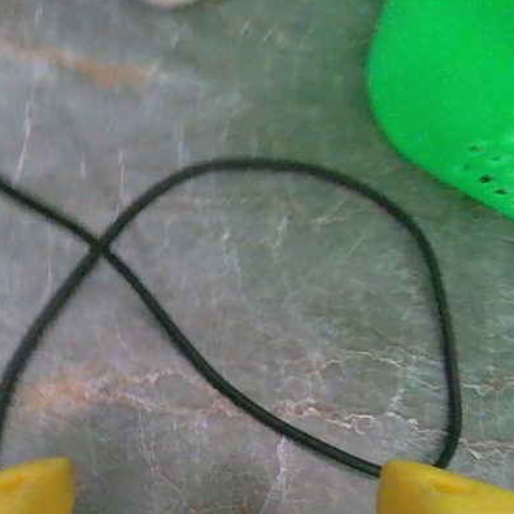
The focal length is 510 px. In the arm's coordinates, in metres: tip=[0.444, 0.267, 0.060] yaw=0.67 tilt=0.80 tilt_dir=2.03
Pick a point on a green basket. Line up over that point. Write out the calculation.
Green basket: at (502, 88)
Where the gripper would land: (194, 477)
Offset right in the image ≈ 0.061 m
Offset up in the image ≈ 0.087 m
Image right, in the arm's axes = (cos(yaw), sin(yaw)) = (cos(0.67), sin(0.67)) = (0.784, 0.621)
Image up, in the arm's axes = (-sin(yaw), cos(yaw)) = (-0.621, 0.784)
Move = offset right · image right + offset up · image up = 0.061 · (0.784, 0.621) + 0.087 · (-0.621, 0.784) = (-0.006, 0.106) m
New position = tip + move = (0.444, 0.267) + (-0.006, 0.106) = (0.438, 0.373) m
Distance to move = √((-0.006)² + 0.106²) = 0.106 m
Lined up to begin with (within 0.02 m)? 0.106 ≥ 0.02, so no
